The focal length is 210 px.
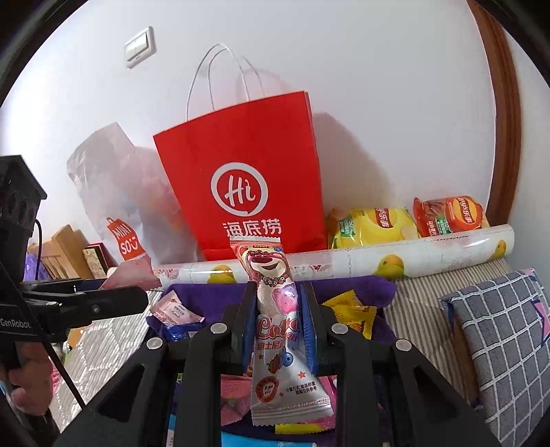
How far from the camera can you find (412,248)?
25.9 cm

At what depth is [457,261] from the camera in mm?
243

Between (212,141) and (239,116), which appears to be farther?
(212,141)

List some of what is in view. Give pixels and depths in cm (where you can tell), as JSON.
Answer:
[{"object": "checked cushion", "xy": [505, 340]}, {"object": "red paper bag", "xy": [248, 179], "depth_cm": 27.5}, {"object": "long pink bear-print snack packet", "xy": [275, 309], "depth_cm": 10.3}]

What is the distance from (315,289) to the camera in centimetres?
28.0

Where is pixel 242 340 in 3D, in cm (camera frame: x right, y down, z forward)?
(-1.4, 4.1, 7.3)

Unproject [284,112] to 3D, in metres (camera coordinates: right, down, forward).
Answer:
(0.006, -0.144, 0.222)

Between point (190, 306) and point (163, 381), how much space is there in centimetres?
28.8

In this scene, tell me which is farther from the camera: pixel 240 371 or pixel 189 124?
pixel 189 124

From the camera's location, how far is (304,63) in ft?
0.909

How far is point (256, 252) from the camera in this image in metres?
0.134

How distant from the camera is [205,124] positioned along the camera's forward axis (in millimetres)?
236

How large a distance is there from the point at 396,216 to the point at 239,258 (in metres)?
0.318

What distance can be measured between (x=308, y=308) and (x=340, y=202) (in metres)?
0.352

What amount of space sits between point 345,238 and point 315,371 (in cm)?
28.7

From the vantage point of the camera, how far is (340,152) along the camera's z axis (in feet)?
1.185

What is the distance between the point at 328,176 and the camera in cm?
39.0
